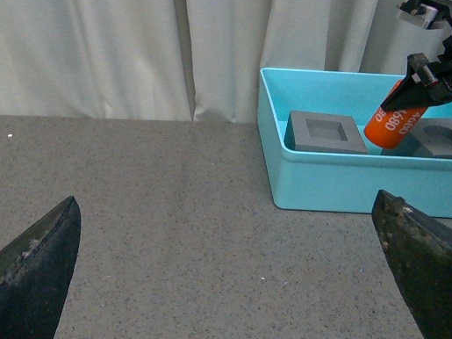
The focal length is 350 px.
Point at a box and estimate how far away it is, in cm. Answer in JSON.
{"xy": [307, 179], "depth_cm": 42.8}
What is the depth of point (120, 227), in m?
0.434
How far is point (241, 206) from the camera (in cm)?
47.1
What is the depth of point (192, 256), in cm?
40.3
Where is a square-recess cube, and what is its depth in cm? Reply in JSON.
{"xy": [323, 133], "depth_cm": 48.7}
